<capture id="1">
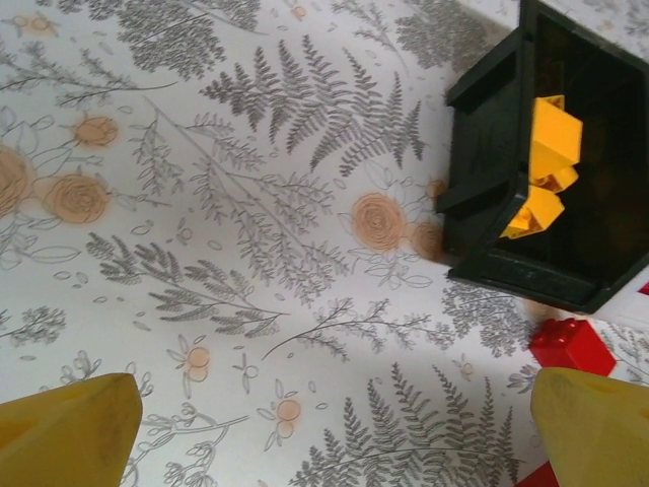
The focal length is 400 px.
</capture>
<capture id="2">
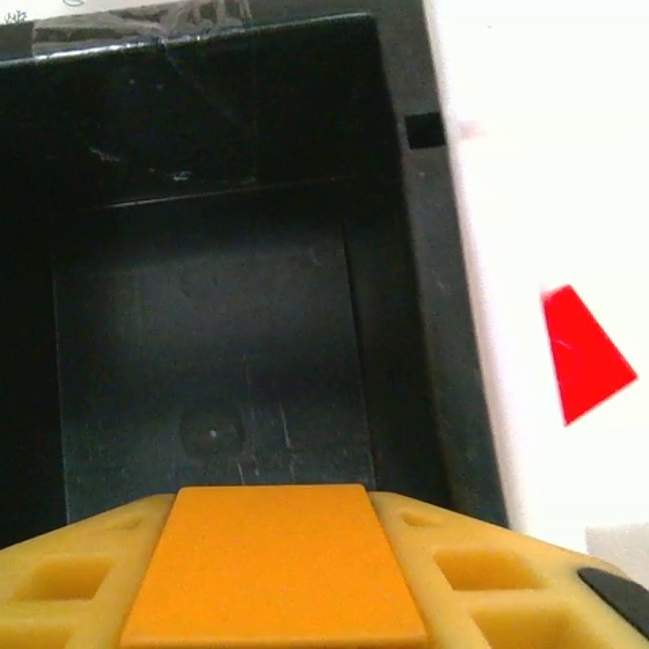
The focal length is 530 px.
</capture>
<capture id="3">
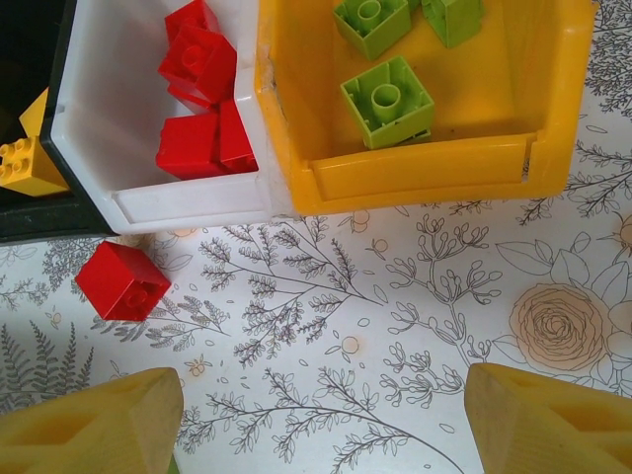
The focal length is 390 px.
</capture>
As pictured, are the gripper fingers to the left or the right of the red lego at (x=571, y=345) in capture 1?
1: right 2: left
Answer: 2
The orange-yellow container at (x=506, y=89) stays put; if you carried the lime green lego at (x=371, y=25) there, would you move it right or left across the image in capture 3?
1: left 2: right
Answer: 2
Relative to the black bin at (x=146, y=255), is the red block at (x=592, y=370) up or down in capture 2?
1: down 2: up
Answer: 1
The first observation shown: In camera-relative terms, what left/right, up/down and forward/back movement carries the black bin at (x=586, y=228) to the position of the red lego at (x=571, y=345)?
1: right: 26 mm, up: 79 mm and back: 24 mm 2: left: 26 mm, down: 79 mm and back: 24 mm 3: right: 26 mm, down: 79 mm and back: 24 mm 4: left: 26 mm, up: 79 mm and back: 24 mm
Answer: 2
